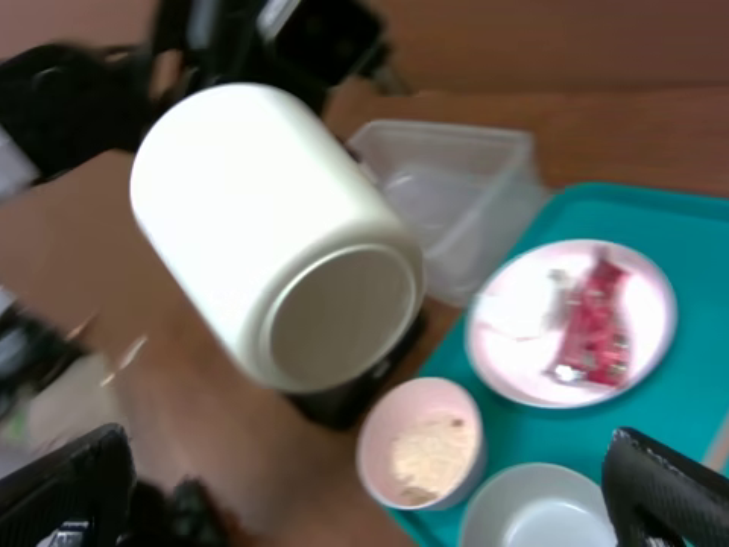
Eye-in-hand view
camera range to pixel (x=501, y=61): 767 millimeters
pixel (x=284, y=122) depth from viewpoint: 174 millimeters
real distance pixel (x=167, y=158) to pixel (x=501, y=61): 721 millimeters
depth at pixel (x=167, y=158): 172 millimeters
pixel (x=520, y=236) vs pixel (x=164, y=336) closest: Pixel (x=520, y=236)
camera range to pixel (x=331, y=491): 510 millimeters
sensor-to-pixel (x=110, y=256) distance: 872 millimeters
